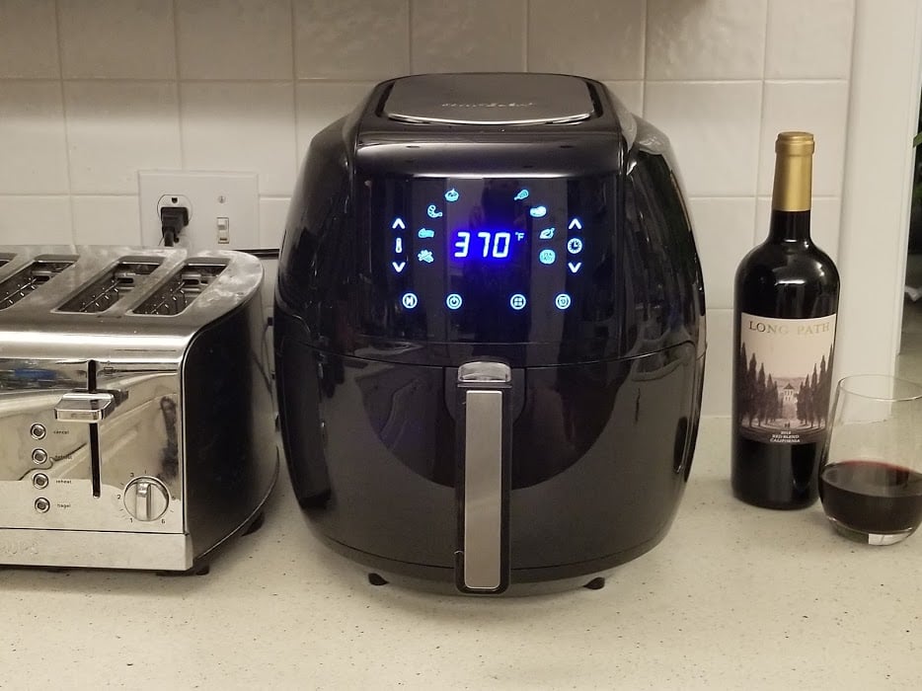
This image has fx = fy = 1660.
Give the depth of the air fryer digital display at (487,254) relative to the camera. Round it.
1.1 m
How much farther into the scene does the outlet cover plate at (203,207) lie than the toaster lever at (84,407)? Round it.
0.4 m
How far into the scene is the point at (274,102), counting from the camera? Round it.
1.5 m
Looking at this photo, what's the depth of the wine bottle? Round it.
1.3 m
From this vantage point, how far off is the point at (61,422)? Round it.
1.2 m
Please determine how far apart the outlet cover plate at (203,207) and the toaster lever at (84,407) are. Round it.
0.4 m
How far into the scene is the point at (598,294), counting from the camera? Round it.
1.1 m
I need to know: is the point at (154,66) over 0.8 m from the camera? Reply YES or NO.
YES
